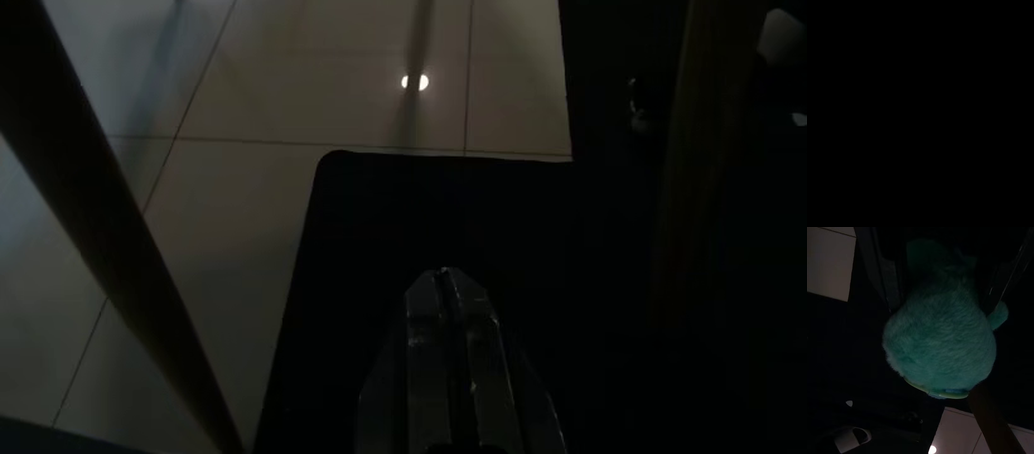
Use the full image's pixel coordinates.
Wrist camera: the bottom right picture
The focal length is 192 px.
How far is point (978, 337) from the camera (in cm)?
8.3
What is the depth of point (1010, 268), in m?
0.068
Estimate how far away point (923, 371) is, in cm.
8.5
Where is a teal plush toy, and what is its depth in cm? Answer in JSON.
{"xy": [942, 345], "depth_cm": 7.6}
